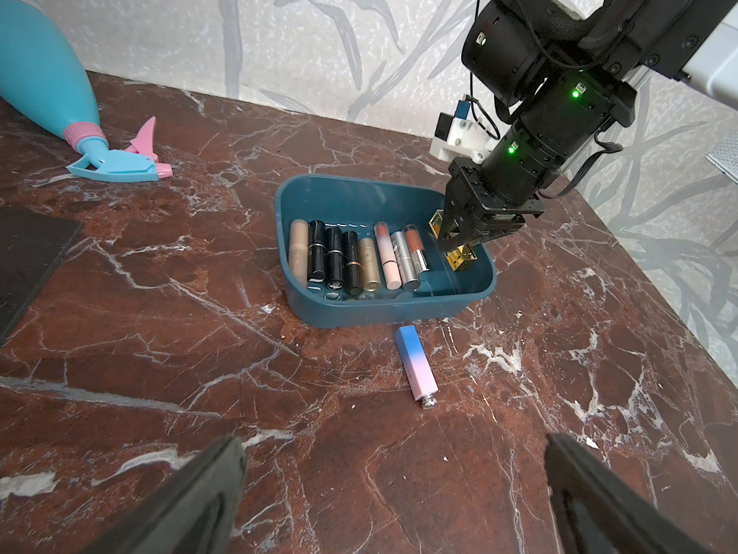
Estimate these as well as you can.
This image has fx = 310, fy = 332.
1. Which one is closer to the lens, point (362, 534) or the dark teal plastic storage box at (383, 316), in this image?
Point (362, 534).
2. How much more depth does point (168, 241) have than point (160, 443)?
94mm.
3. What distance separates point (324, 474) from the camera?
255mm.
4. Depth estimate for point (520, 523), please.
273mm.
